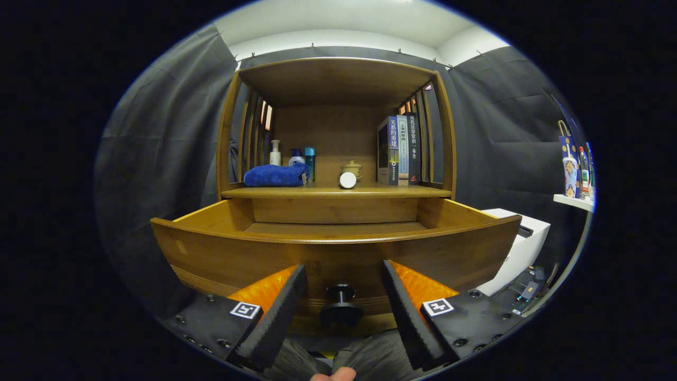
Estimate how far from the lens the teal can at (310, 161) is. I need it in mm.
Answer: Looks like 642 mm.
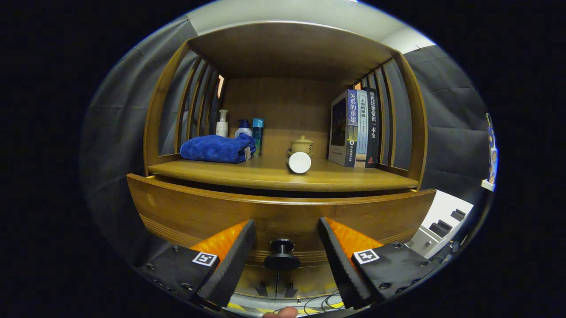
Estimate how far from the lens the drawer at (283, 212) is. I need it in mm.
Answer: Looks like 151 mm.
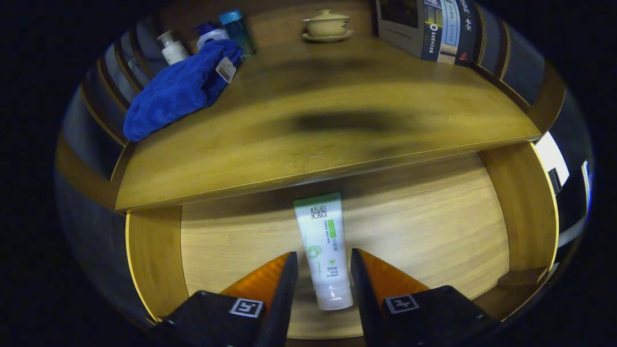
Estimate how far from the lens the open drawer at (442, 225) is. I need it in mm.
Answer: Looks like 176 mm.
